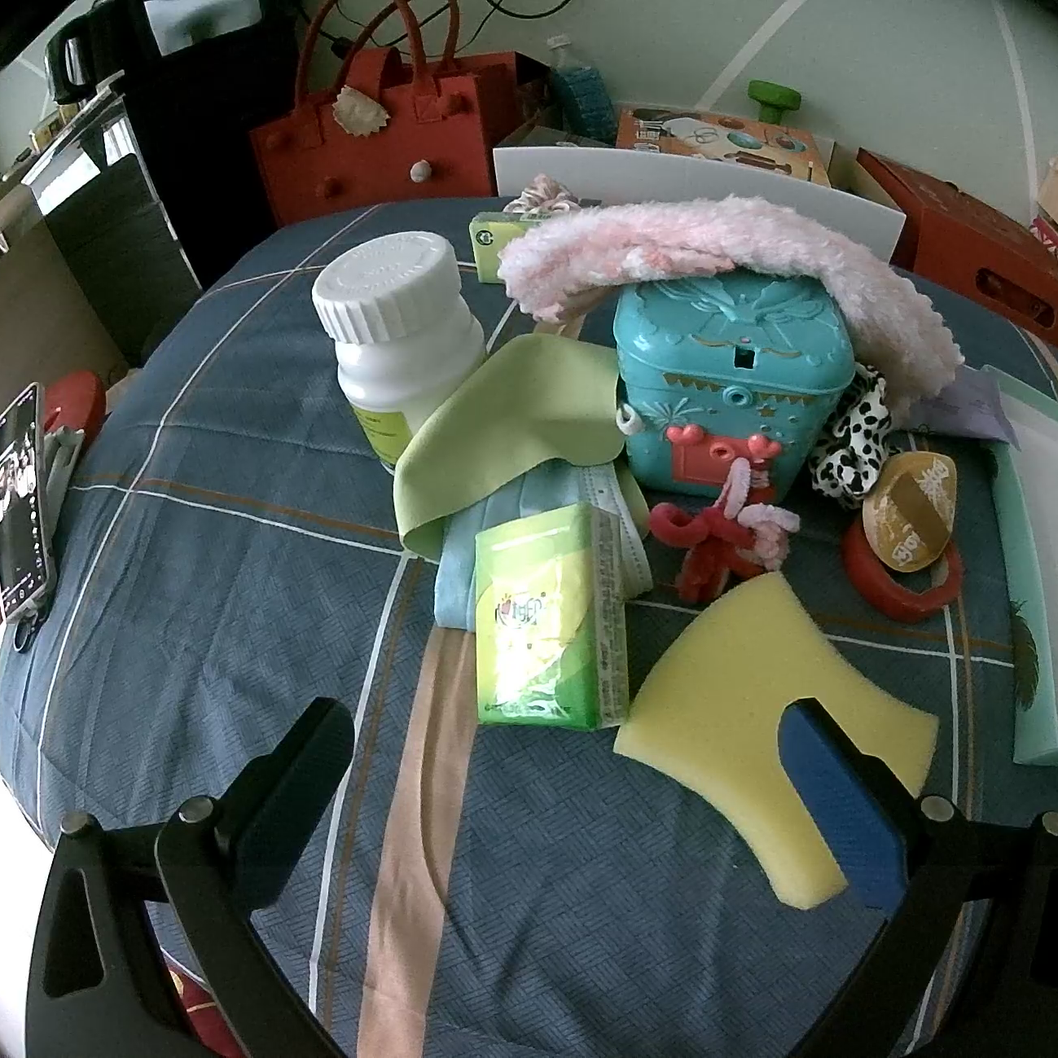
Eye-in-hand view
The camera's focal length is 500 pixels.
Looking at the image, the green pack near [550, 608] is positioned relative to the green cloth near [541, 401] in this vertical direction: down.
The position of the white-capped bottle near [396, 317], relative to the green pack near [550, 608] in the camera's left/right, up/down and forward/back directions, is 4.7 cm left, 8.8 cm up and 0.8 cm back.
